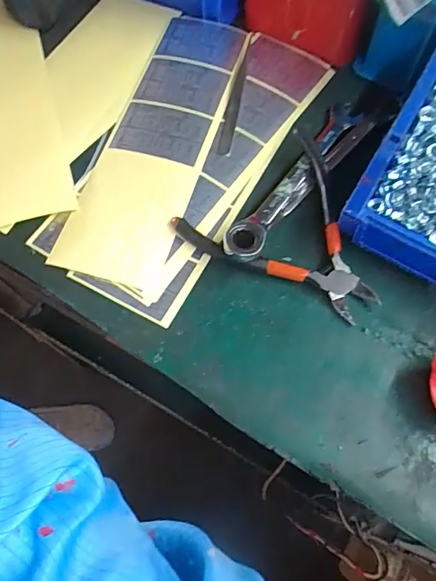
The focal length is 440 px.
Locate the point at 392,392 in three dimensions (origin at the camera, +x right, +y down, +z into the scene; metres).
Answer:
(0.115, 0.067, 0.288)

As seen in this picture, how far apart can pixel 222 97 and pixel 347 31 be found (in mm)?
125

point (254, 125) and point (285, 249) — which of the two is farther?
point (254, 125)

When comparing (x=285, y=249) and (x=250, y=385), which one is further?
(x=285, y=249)

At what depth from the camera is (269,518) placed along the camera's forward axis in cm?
81.7

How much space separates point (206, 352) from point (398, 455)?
0.136 meters

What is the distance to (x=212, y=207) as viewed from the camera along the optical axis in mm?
341

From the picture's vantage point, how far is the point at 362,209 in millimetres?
292

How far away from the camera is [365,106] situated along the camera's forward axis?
376mm

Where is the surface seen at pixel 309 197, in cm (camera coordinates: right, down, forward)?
(7.2, -7.3, 34.4)

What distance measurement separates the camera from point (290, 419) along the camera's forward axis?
0.279m

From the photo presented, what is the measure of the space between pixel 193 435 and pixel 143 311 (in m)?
0.936

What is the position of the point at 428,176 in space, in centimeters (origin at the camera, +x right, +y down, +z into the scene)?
(14.4, -7.8, 29.9)

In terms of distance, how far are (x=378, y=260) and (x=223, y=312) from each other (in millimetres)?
118

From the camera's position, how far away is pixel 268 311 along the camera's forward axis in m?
0.310

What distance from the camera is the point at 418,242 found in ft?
0.954

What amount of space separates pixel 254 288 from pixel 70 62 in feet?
0.931

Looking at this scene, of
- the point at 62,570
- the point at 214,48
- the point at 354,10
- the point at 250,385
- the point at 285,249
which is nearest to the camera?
the point at 62,570

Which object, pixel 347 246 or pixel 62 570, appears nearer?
pixel 62 570

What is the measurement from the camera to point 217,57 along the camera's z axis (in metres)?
0.398

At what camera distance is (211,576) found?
8.51 inches

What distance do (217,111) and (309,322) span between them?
7.70 inches

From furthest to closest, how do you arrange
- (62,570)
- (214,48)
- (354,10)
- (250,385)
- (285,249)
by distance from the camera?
1. (214,48)
2. (354,10)
3. (285,249)
4. (250,385)
5. (62,570)
